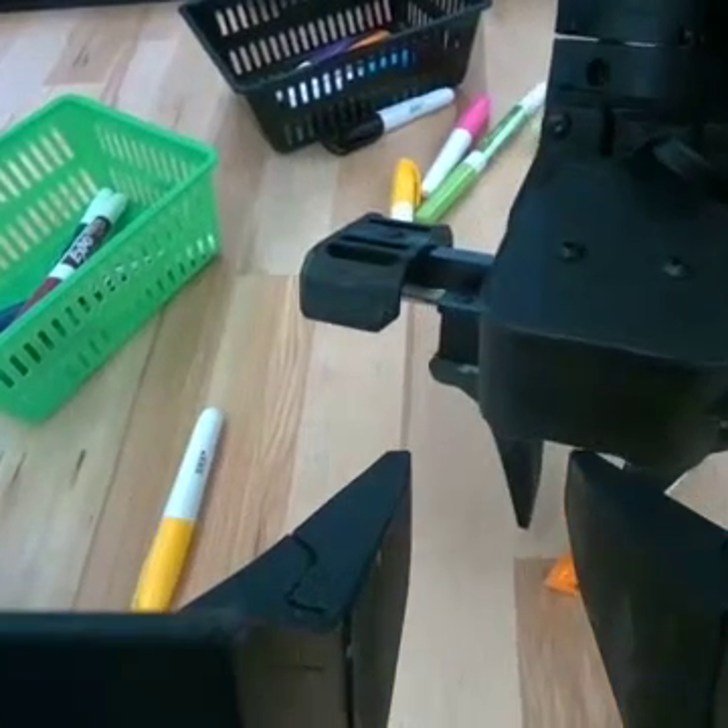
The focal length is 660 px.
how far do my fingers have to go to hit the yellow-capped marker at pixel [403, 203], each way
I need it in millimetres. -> 27mm to the left / 21mm up / 254mm forward
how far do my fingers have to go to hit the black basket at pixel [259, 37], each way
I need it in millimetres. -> 123mm to the left / 114mm up / 371mm forward
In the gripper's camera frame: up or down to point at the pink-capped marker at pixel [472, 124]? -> Up
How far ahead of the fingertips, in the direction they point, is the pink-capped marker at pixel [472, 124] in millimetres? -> Approximately 299mm
